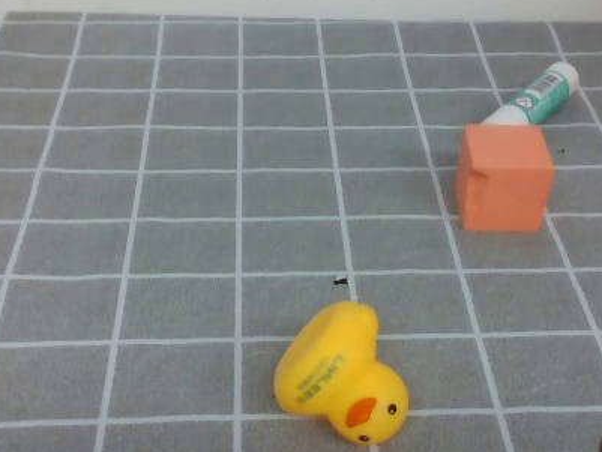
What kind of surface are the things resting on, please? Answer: A grey surface with a white grid
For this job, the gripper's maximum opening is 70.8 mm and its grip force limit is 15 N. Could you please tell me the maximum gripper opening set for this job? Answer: 70.8 mm
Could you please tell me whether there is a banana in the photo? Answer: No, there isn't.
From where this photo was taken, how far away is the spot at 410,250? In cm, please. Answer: approximately 41.5 cm
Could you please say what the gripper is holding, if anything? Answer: Nothing that can be seen
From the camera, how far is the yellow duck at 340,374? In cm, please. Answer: approximately 30.6 cm
